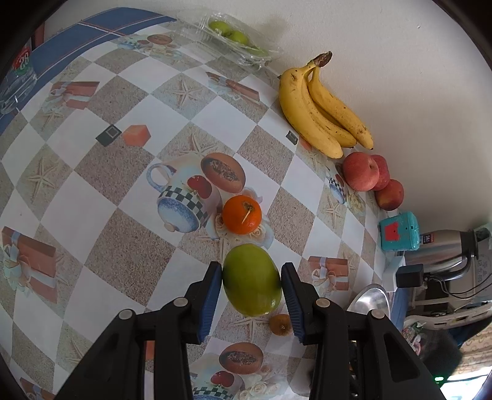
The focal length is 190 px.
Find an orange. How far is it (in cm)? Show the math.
Position in the image: (241, 213)
Endpoints: (227, 200), (255, 228)
Size in the image = sqrt((255 - 227)^2 + (228 - 200)^2) = 40 px
Actual size: about 3.6 cm
Depth = focal length * actual size / size in the image = 190 * 3.6 / 40 = 17.1 cm
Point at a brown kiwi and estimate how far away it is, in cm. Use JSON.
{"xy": [280, 327], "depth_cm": 16.4}
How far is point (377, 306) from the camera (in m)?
0.275
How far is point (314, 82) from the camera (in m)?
0.244
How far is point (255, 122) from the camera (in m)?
0.234
